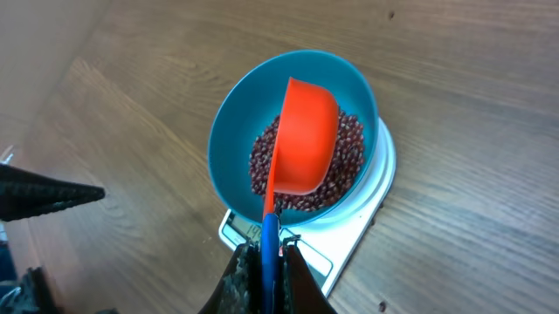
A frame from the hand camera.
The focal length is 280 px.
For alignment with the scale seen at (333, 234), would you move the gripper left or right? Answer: right
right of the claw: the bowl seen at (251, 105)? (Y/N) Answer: N
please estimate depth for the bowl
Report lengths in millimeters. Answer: 315 millimetres
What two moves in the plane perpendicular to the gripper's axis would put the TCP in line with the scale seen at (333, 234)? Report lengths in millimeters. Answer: 56 millimetres right and 120 millimetres down
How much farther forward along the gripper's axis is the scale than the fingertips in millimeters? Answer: 156 millimetres
